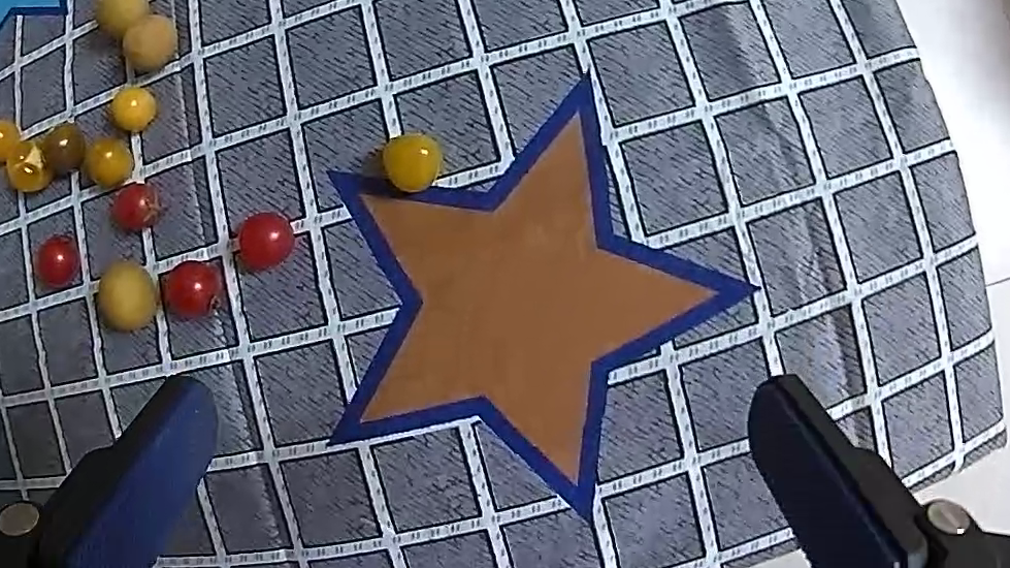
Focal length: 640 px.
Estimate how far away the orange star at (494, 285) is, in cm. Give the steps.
Real size ≈ 13.9 cm
Endpoints: (342, 174), (609, 370)
Size in the image = √((609 − 342)² + (370 − 174)²) = 331 px
Distance = focal length × real size ÷ size in the image = 640 × 13.9 ÷ 331 = 26.9 cm
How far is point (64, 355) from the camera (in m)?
0.271
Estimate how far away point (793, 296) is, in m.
0.245
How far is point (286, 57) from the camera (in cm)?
28.1
